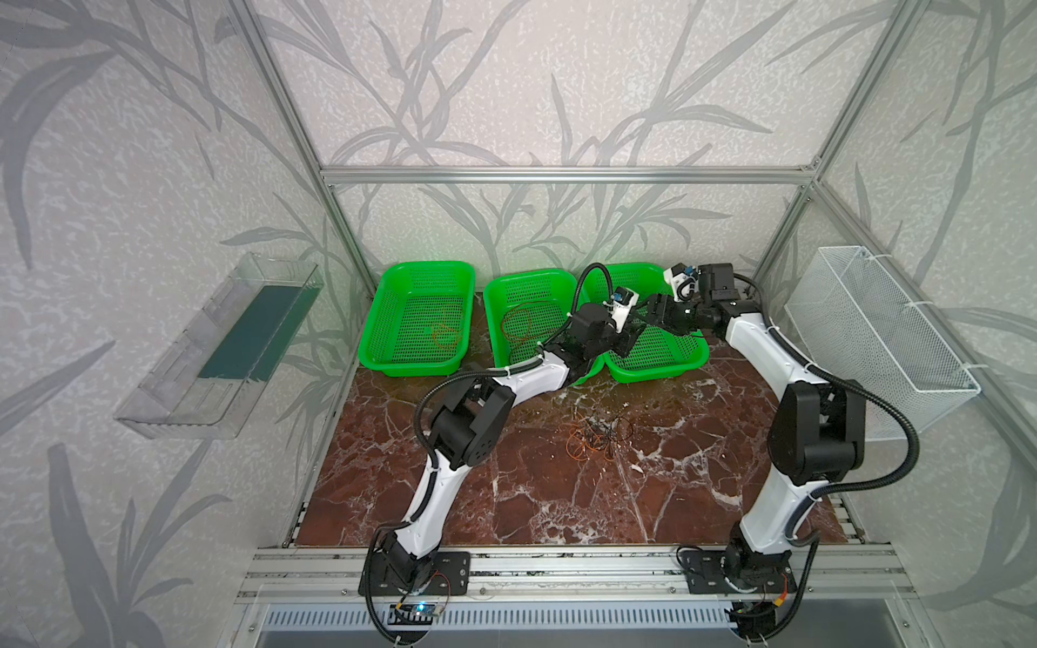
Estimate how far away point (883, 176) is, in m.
0.805
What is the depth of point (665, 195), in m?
1.044
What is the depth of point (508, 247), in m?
1.165
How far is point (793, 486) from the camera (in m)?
0.535
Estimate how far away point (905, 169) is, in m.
0.754
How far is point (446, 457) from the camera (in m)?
0.586
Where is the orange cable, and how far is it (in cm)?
(443, 332), 112.8 cm
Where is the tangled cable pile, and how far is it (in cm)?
(590, 432), 93.0 cm
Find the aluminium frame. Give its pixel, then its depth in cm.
(815, 173), 95.5 cm
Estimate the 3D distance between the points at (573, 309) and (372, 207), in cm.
65.5
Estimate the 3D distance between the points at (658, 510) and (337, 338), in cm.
91.5
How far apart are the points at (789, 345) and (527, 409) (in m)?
0.593
